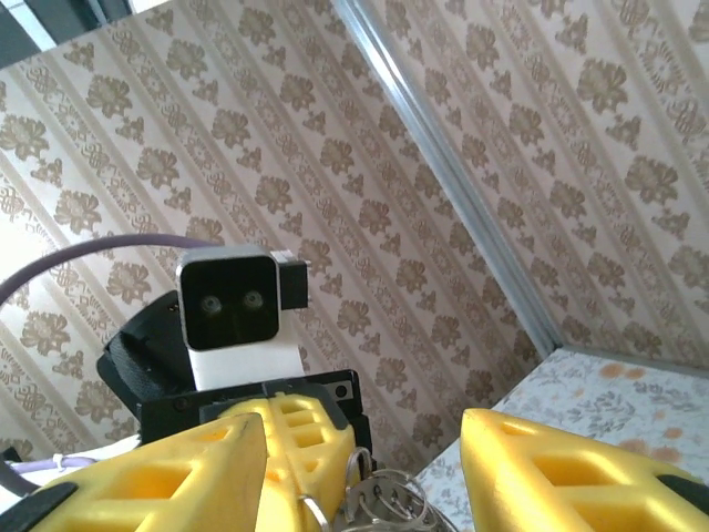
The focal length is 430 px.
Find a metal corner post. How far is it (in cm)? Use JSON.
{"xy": [362, 22], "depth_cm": 81.0}
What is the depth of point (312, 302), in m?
0.798
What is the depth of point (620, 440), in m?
0.592
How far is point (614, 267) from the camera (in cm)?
68.3
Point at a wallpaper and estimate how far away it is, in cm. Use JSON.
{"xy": [223, 122], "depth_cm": 76.0}
